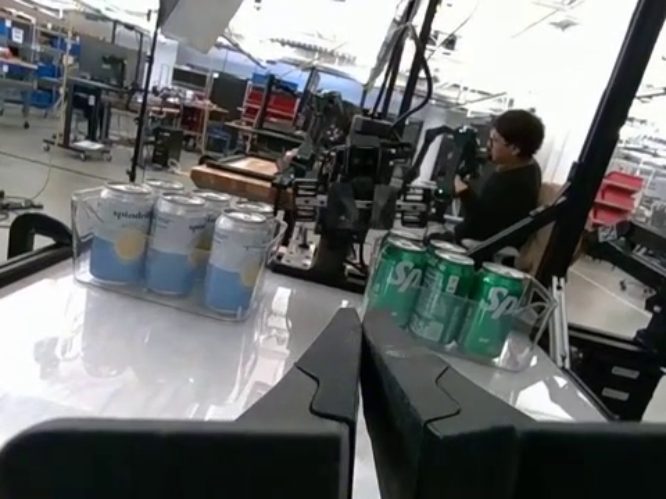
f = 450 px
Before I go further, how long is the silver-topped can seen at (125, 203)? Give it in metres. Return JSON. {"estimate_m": 0.125}
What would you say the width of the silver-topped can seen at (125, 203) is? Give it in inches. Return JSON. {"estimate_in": 2.4}
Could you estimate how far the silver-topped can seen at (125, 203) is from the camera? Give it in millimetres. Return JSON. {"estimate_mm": 545}
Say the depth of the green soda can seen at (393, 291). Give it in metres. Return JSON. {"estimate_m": 0.608}
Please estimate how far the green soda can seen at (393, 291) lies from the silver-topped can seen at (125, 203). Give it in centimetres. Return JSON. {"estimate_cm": 35.9}
